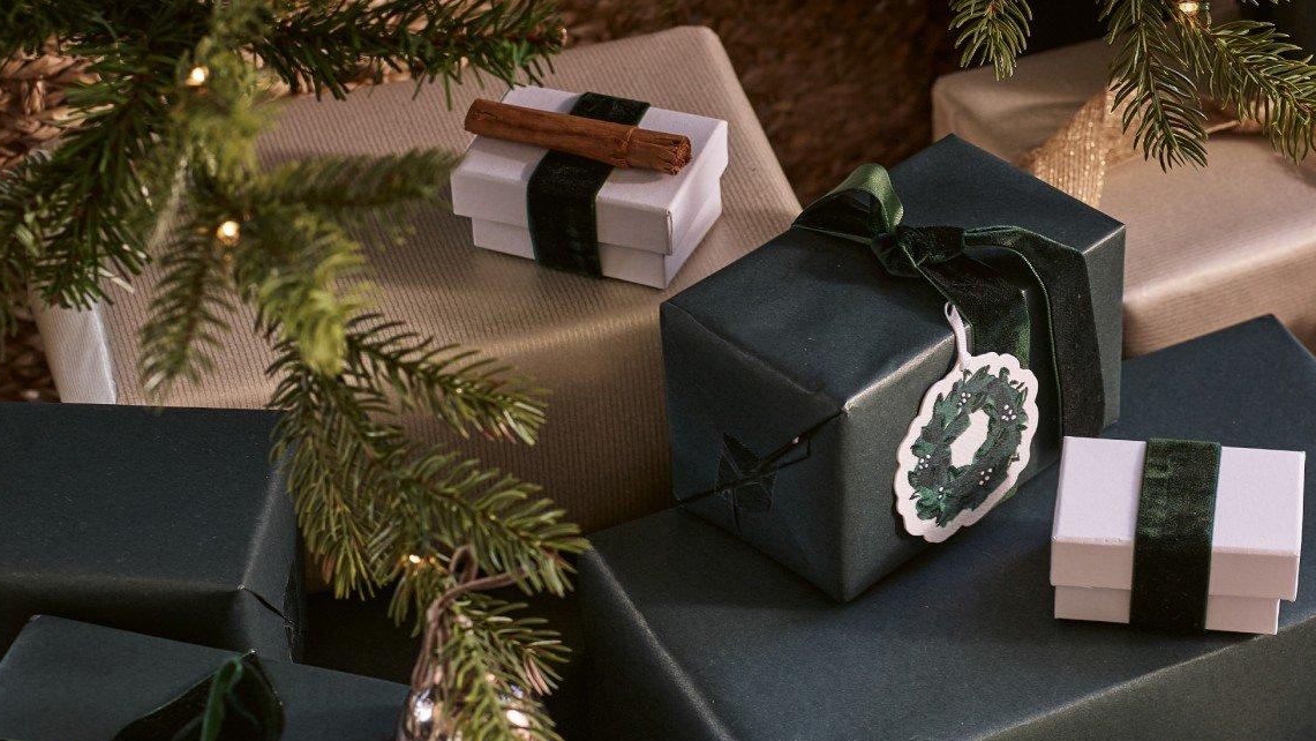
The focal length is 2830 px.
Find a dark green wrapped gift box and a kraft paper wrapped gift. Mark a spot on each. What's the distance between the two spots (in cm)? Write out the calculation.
Dark green wrapped gift box: pixel (1037, 704), depth ≈ 95.9 cm
Kraft paper wrapped gift: pixel (495, 289), depth ≈ 104.6 cm
Gap across the image ≈ 24.7 cm
Depth gap = 104.6 − 95.9 = 8.7 cm
Distance = √(gap across the image² + depth gap²) = √(24.7² + 8.7²) = 26.2 cm
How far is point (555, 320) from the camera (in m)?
1.03
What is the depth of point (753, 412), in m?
0.96
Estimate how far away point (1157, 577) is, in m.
0.97
